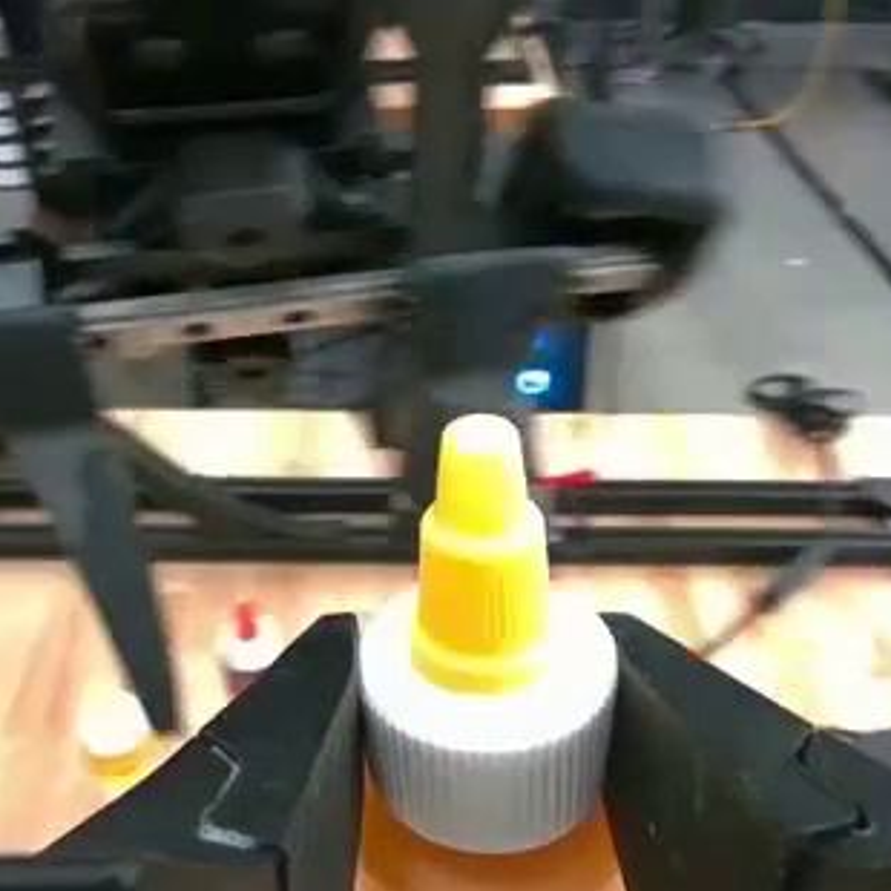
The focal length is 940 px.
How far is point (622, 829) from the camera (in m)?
0.09
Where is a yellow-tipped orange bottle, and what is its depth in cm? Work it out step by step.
Location: (490, 880)
Edge pixels: (366, 722), (607, 722)
Size in pixels = 607 - 366 = 241 px
Real size: about 2.3 cm
Distance from the camera = focal length * real size / size in pixels = 940 * 2.3 / 241 = 9.0 cm
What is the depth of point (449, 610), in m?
0.09
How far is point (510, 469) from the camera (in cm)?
8.2
